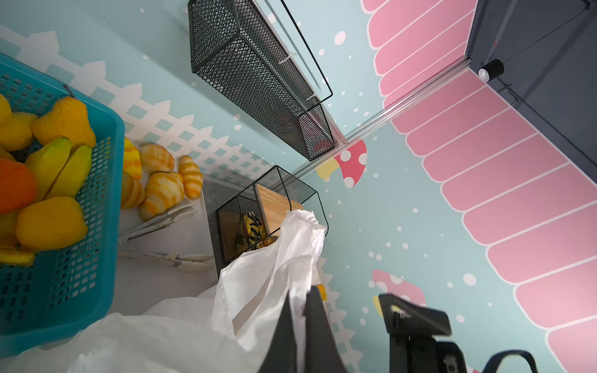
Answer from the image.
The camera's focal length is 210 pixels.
In this image, which is closer: pixel (175,15) or pixel (377,195)? pixel (175,15)
In this image, which is closer: pixel (433,153) or pixel (523,295)? pixel (523,295)
In this image, which is closer: pixel (416,227) or pixel (97,256)? pixel (97,256)
What's the camera depth reading for pixel (468,252)? 63.6 cm
